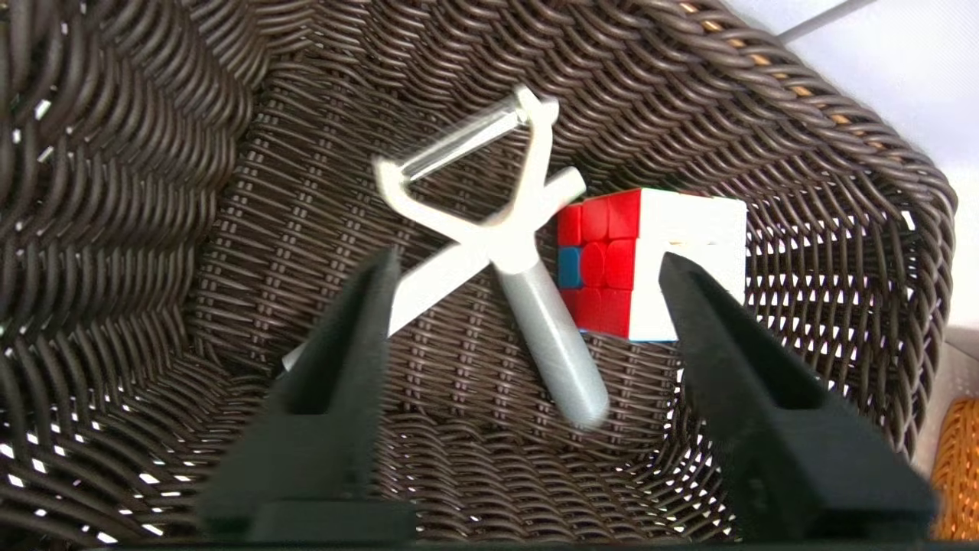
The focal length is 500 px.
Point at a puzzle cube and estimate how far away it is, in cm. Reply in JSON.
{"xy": [627, 226], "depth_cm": 18.3}
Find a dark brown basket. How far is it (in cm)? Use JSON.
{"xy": [195, 215], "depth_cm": 17.3}
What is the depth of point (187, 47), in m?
0.14
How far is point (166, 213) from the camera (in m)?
0.16
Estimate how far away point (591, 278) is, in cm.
19.9
